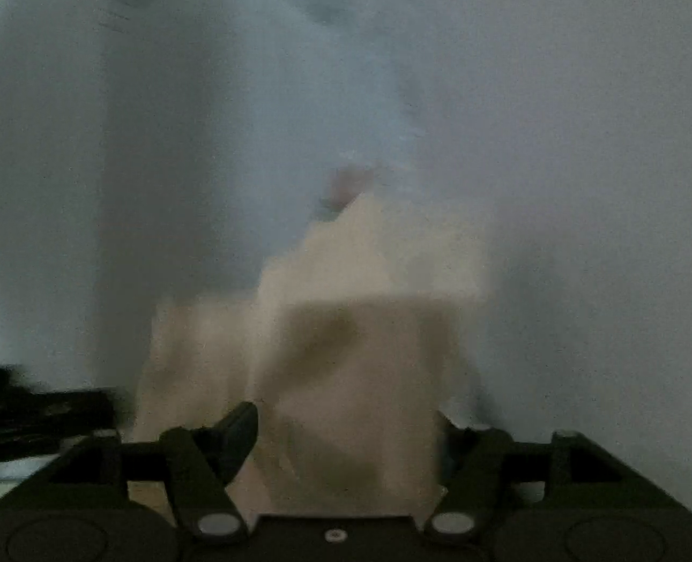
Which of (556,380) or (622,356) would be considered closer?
(622,356)

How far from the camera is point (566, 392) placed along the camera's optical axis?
0.741 ft

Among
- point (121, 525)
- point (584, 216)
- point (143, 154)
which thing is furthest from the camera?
point (143, 154)

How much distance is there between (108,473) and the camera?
0.07 metres

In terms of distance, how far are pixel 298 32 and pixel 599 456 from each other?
351mm

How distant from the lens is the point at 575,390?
0.22m

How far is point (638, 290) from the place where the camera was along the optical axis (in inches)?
6.13

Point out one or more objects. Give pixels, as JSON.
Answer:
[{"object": "garment", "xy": [357, 314]}]

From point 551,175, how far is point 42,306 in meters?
0.45

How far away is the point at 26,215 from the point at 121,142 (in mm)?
122

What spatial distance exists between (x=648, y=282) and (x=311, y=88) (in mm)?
285

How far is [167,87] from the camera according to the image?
28.9 centimetres

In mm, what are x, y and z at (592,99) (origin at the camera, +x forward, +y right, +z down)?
(159, 122, -93)

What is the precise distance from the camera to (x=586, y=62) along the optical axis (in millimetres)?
154

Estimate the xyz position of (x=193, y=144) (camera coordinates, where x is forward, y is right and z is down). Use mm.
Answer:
(308, -127, -116)

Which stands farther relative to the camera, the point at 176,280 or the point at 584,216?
the point at 176,280

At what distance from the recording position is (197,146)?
309 millimetres

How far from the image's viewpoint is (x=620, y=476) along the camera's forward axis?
0.201 ft
